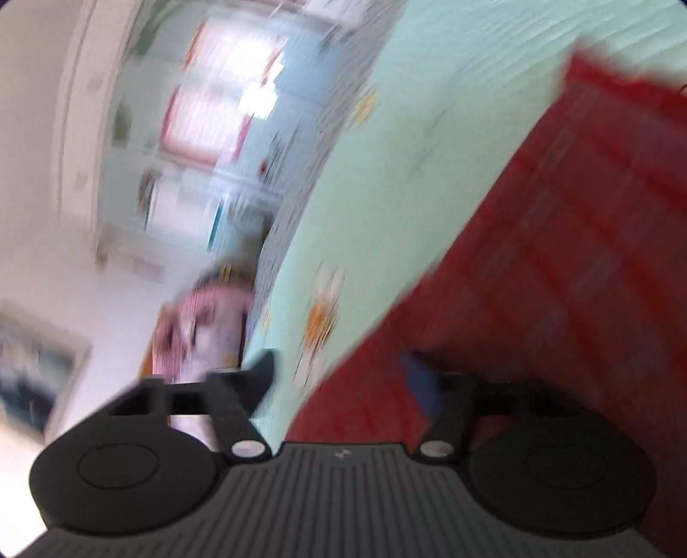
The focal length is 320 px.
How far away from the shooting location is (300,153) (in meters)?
1.955

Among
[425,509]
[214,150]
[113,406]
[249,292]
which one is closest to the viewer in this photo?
[425,509]

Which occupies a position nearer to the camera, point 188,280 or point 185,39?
point 185,39

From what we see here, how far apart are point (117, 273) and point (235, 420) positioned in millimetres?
2638

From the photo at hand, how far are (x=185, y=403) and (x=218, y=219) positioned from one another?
2.330m

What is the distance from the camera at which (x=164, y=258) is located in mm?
2294

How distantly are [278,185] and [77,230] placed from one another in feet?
6.056

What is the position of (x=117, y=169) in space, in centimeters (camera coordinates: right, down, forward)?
(-166.2, -85.2, 178.4)

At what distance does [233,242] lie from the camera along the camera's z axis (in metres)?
2.298

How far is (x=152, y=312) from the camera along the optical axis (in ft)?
6.452

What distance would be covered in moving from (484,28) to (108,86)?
238.6cm

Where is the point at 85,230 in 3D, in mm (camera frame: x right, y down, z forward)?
(-2189, -477, 2005)

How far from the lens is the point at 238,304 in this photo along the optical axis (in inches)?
47.61

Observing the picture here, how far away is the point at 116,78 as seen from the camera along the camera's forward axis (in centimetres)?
138.0

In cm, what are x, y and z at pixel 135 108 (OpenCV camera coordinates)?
(-141.3, -119.5, 155.4)

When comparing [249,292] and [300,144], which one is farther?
[300,144]

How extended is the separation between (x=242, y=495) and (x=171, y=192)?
2399mm

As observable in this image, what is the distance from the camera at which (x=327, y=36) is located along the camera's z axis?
1.509 meters

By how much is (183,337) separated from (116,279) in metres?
1.493

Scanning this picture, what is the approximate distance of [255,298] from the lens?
1249mm

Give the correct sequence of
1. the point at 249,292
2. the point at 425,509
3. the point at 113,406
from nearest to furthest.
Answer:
the point at 425,509 → the point at 113,406 → the point at 249,292

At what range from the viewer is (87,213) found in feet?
6.317

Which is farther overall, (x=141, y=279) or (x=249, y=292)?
(x=141, y=279)
